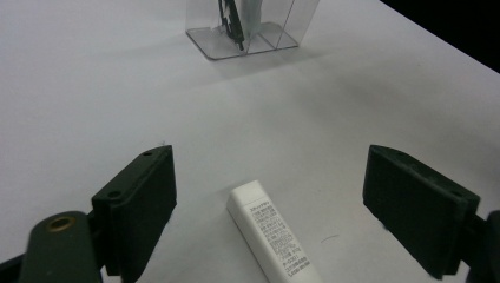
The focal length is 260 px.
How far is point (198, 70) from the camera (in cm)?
23.7
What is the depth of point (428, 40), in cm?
44.8
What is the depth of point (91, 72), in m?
0.202
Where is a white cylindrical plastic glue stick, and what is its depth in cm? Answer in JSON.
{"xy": [287, 267], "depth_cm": 12.1}
